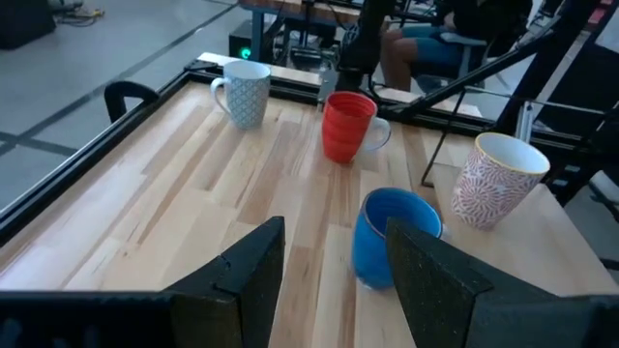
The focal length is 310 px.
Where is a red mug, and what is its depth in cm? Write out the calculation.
Position in the image: (349, 119)
Edge pixels: (322, 127), (390, 127)
Span in pixels = 390 - 322 = 68 px
Physical span ~ 11.4 cm
Depth = focal length * physical span / span in pixels = 310 * 11.4 / 68 = 52.0 cm
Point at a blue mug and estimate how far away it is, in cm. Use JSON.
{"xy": [390, 202], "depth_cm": 37.3}
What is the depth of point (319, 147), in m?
0.594
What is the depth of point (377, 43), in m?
0.600
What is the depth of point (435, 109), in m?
0.753
